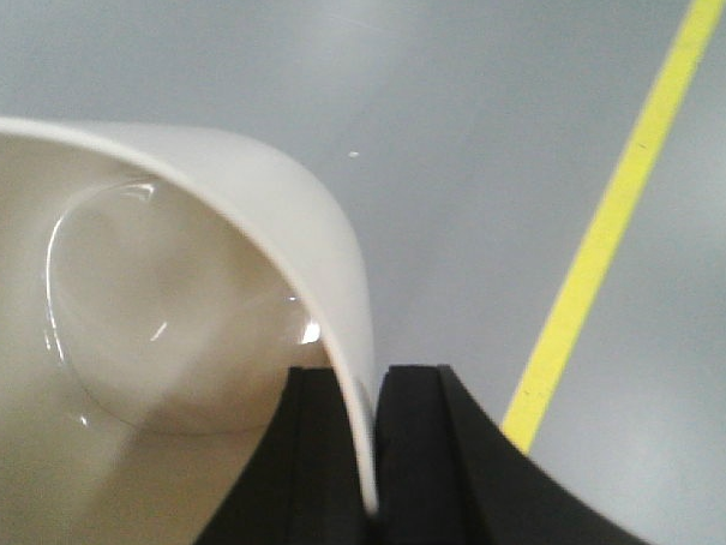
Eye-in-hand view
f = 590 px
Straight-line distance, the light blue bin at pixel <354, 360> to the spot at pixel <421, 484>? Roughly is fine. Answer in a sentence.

I can't tell, because I don't see any light blue bin.

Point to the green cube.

The camera can't see the green cube from here.

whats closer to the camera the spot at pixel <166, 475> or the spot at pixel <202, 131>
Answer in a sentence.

Comparing how far the spot at pixel <166, 475> and the spot at pixel <202, 131> are from the camera, the nearer is the spot at pixel <202, 131>.

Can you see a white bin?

Yes.

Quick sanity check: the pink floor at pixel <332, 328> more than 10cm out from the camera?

I can't tell, because I don't see any pink floor.

